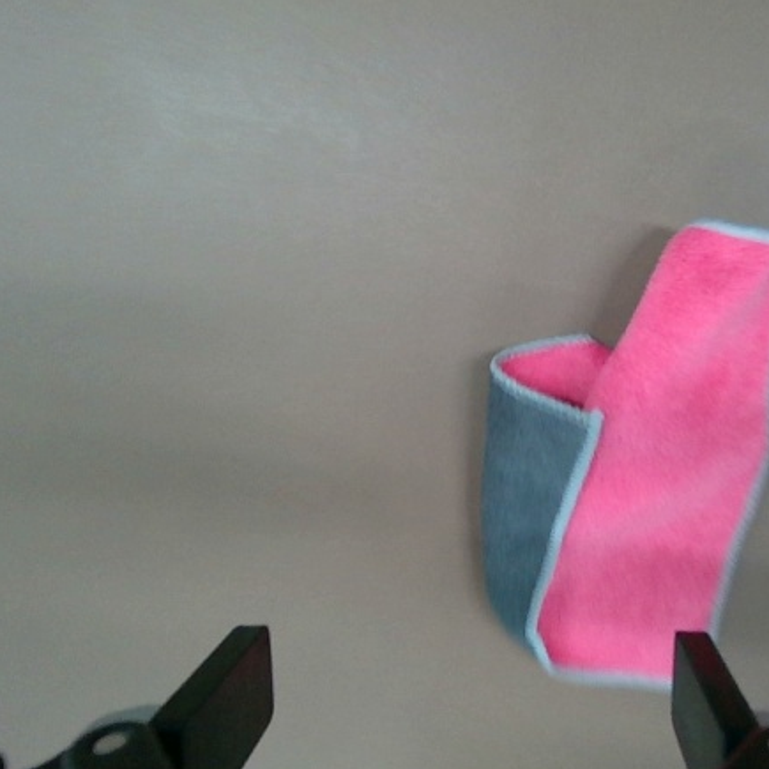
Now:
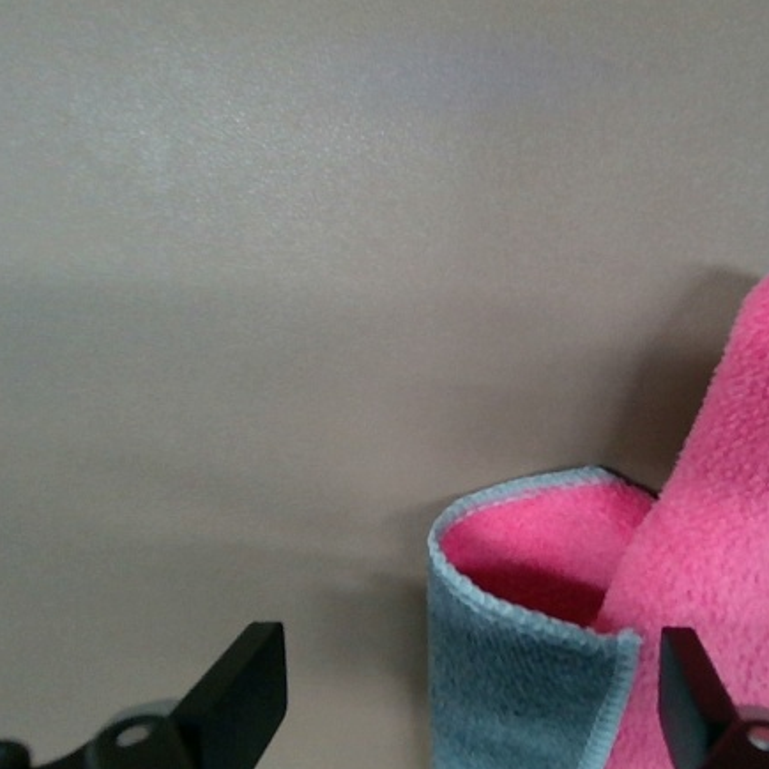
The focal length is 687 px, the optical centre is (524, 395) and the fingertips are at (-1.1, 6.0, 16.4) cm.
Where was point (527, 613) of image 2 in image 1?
[544, 398]
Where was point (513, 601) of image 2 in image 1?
[538, 392]
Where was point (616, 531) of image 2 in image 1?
[593, 368]
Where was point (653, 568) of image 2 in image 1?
[612, 379]
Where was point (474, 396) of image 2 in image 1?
[520, 290]
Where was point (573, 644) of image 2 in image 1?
[568, 416]
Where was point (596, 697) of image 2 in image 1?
[577, 448]
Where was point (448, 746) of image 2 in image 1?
[492, 483]
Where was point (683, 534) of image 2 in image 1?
[629, 361]
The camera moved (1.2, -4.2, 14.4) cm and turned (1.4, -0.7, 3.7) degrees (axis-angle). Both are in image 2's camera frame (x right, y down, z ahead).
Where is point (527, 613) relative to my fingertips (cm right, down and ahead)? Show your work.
Same point in image 1: (544, 398)
Lens distortion: small
Corrected for the turn = (544, 398) rotated by (-1.4, 0.7, -3.7) degrees = (553, 413)
Disparity in y = 413 - 613 = -200 px
Pixels from centre = 413 - 395 = 18 px
Depth = (focal length * move down - pixels from centre * move ahead) / disparity = (687 * (-4.2) - 18 * 14.4) / (-200) = (-2885.4 - 259.2) / (-200) = -3144.6 / (-200) = 15.7 cm
Right of the camera = (x - centre x) * depth / focal length = (527 - 524) * 15.7 / 687 = 0.1 cm
Down from the camera = (y - centre y) * depth / focal length = (613 - 395) * 15.7 / 687 = 5.0 cm
From the fingertips = (right, down, depth) - fingertips = (0.1, 5.0, 15.7) - (-1.1, 6.0, 16.4) = (1.2, -1.0, -0.7) cm
Between the fingers? yes
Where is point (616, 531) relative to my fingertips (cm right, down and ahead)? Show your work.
Same point in image 1: (593, 368)
Lens distortion: small
Corrected for the turn = (593, 368) rotated by (-1.4, 0.7, -3.7) degrees = (600, 380)
Disparity in y = 380 - 531 = -151 px
Pixels from centre = 380 - 395 = -15 px
Depth = (focal length * move down - pixels from centre * move ahead) / disparity = (687 * (-4.2) - (-15) * 14.4) / (-151) = (-2885.4 - (-216)) / (-151) = -2669.4 / (-151) = 17.7 cm
Right of the camera = (x - centre x) * depth / focal length = (616 - 524) * 17.7 / 687 = 2.4 cm
Down from the camera = (y - centre y) * depth / focal length = (531 - 395) * 17.7 / 687 = 3.5 cm
From the fingertips = (right, down, depth) - fingertips = (2.4, 3.5, 17.7) - (-1.1, 6.0, 16.4) = (3.5, -2.5, 1.3) cm
Between the fingers? no
